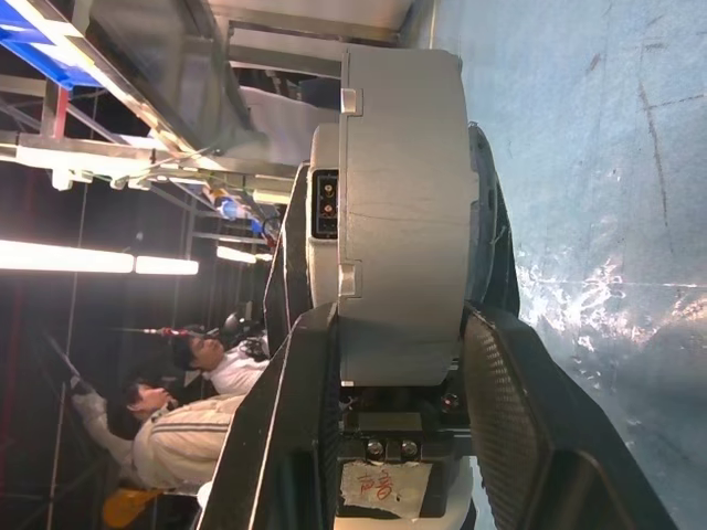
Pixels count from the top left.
Query: distance camera the surface at x=650, y=103
Say it as you would aloud.
Result: one hundred seventy-nine millimetres
Query: Which one is closer up, the surface at x=384, y=308 or the surface at x=552, y=330?
Result: the surface at x=384, y=308
Query: Tell me the distance from the camera to the surface at x=276, y=262. Say it as you would aloud.
Result: one hundred thirteen millimetres
Query: the surface at x=356, y=22 or the surface at x=530, y=265 nearer to camera
Result: the surface at x=530, y=265
Query: What's the spatial distance between the surface at x=384, y=308 and the surface at x=530, y=265? Say it as you would aloud.
Result: one hundred ninety-two millimetres
Query: If I'm looking through this camera, how far away is the surface at x=326, y=223? Say it as you would aloud.
Result: ninety-five millimetres
Query: Distance, the surface at x=552, y=330 to the surface at x=650, y=103? Say it as you would aloud.
Result: one hundred thirteen millimetres
